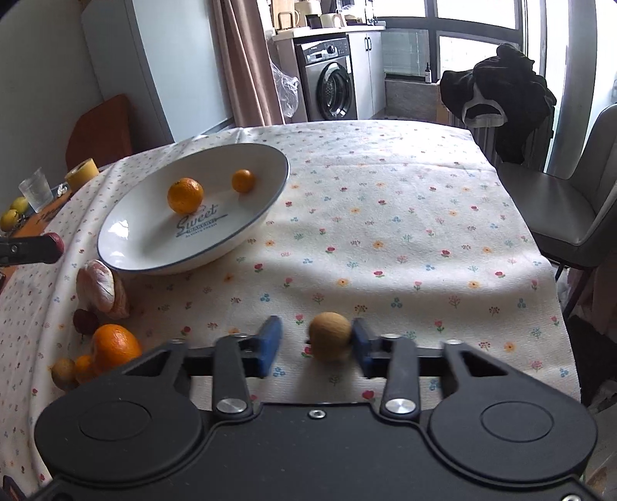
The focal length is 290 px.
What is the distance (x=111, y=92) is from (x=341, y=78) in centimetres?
144.3

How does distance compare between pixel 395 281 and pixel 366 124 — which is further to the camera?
pixel 366 124

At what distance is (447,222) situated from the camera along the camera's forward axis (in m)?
0.228

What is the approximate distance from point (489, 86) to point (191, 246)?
3.528ft

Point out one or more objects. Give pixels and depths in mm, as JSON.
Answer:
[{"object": "brown fruit", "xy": [331, 336], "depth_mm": 125}]

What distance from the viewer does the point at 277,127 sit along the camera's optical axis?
1.502 ft

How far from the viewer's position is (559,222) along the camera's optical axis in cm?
62.2

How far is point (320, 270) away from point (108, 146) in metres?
1.188

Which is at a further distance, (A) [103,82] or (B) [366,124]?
(A) [103,82]

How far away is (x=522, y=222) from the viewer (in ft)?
0.709

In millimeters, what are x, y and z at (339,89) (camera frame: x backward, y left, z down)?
(-1733, -157, -1128)

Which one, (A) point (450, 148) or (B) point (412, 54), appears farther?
(B) point (412, 54)

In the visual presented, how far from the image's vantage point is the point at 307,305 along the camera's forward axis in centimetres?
19.1

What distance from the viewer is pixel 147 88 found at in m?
0.796

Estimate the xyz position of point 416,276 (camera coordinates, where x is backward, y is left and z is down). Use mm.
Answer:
(-191, -69, 15)

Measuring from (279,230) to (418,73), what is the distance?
9.056 ft

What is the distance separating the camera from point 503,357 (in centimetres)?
13.9

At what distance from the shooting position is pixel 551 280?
15.9 cm
